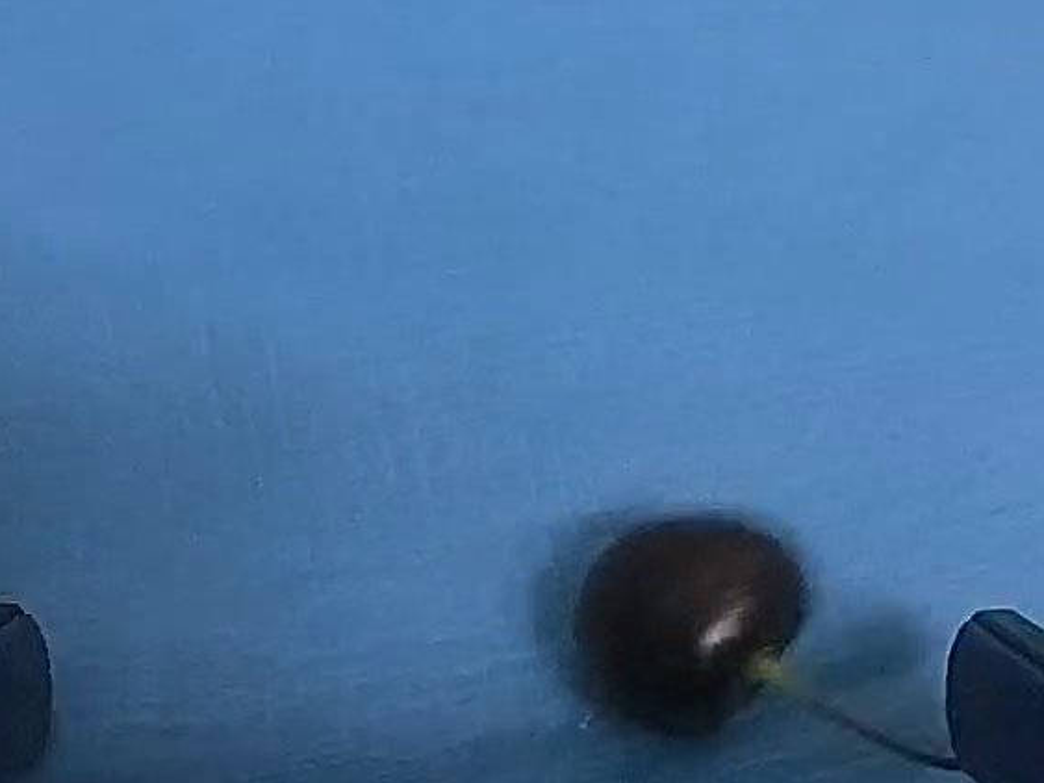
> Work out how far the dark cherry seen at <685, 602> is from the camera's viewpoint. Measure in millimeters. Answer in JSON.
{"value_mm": 143}
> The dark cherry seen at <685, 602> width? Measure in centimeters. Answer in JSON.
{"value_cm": 2.1}
